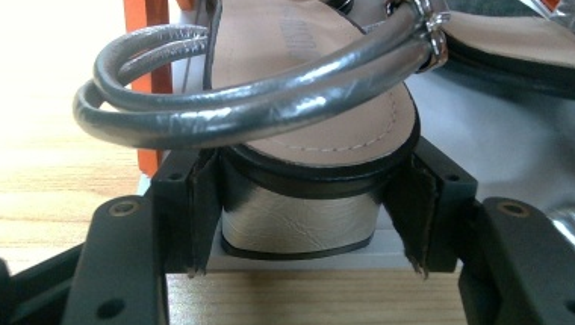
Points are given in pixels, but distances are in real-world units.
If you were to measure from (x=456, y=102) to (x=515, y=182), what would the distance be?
0.149 feet

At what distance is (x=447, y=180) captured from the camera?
0.232 feet

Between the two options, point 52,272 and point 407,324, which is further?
point 407,324

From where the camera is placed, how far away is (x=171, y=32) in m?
0.091

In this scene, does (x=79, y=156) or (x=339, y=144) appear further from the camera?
(x=79, y=156)

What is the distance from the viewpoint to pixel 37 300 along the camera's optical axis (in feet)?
0.194

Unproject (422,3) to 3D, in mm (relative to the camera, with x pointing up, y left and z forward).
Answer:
(34, -29, 71)

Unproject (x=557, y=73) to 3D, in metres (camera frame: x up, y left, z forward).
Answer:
(0.037, -0.111, 0.136)

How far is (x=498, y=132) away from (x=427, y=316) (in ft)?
0.275

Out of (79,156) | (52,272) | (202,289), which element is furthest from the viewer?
(79,156)

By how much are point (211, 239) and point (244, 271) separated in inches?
1.21

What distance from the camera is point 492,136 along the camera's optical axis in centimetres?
14.0

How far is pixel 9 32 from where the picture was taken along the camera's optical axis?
0.171 meters

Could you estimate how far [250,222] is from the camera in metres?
0.086

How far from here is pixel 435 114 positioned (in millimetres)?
147

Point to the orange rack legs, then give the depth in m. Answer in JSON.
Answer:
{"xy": [146, 21], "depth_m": 0.094}

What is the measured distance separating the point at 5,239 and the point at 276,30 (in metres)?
0.118

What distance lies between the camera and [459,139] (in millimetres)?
137
